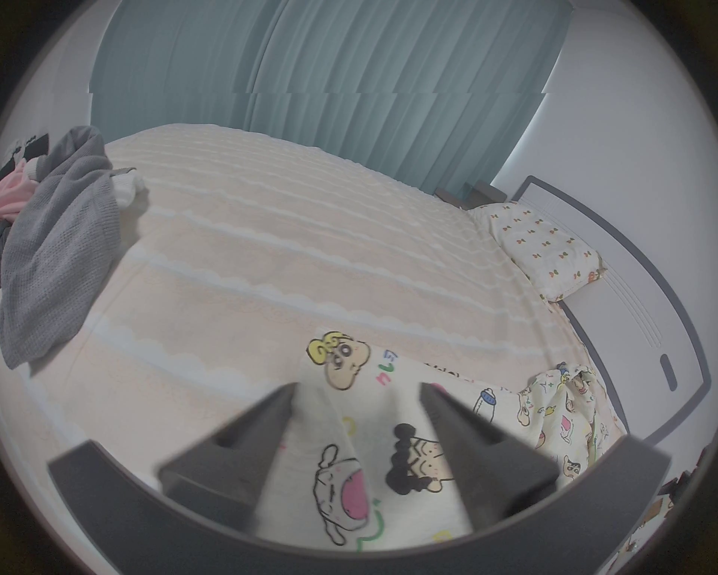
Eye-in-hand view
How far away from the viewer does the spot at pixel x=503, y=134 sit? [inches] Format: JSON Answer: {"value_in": 37.3}
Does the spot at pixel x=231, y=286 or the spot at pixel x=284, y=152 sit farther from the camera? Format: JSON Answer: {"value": "spot at pixel x=284, y=152"}
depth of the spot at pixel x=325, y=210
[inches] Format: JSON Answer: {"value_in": 12.0}
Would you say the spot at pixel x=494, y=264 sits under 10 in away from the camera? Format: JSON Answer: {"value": false}
